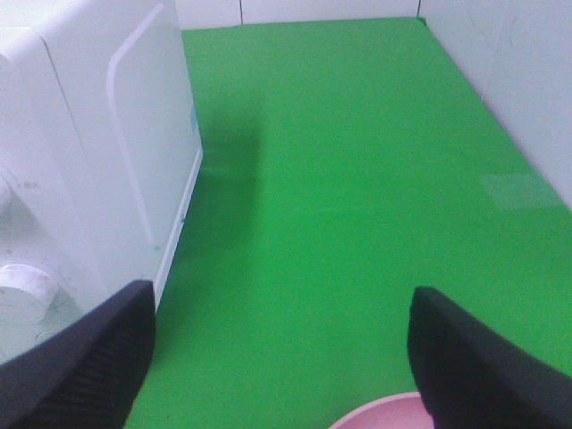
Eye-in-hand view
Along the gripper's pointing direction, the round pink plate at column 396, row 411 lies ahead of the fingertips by 12.0cm.
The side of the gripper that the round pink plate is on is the right.
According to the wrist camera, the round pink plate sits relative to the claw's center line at 16.1cm down.
